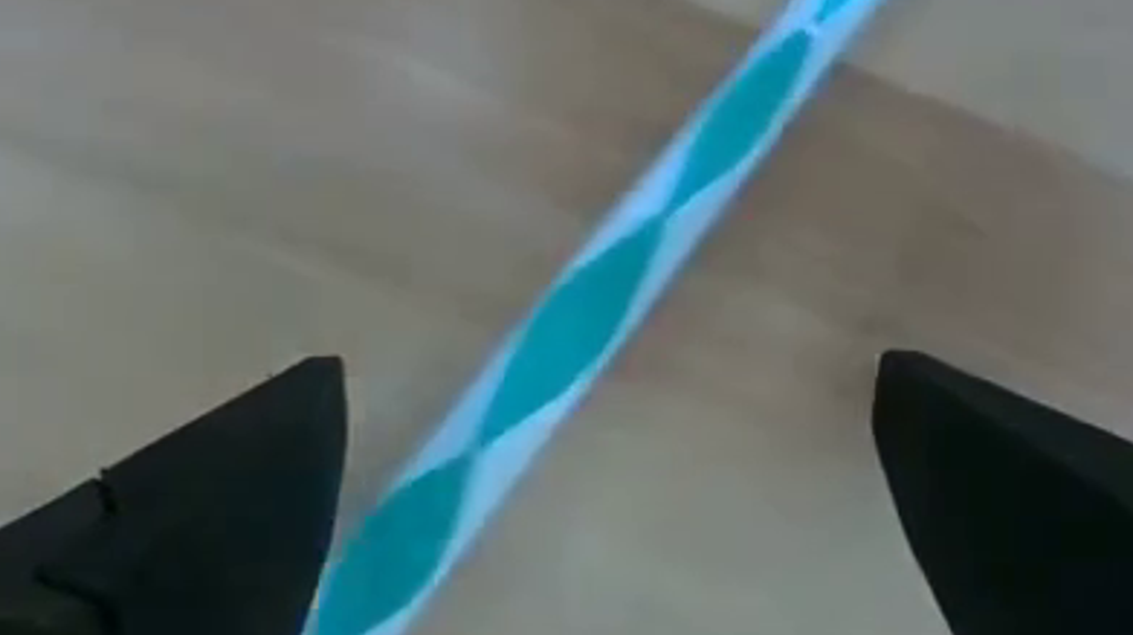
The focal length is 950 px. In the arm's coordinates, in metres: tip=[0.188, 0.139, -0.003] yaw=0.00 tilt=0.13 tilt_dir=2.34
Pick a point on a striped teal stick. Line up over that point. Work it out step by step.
Striped teal stick: pixel (580, 334)
Where the gripper would land: (633, 369)
Gap right in the image ~ -0.007 m
Gap up in the image ~ 0.006 m
Image right, in the arm's axes = (cos(yaw), sin(yaw)) = (cos(0.00), sin(0.00)) = (1.000, 0.000)
Image up, in the arm's axes = (-sin(yaw), cos(yaw)) = (0.000, 1.000)
Move = gap right * image right + gap up * image up = -0.007 * (1.000, 0.000) + 0.006 * (0.000, 1.000) = (-0.007, 0.006) m
Goal = tip + move = (0.188, 0.139) + (-0.007, 0.006) = (0.181, 0.145) m
Length of the move = sqrt((-0.007)**2 + 0.006**2) = 0.009 m
Already lined up (within 0.02 m)? 0.009 < 0.02, so yes
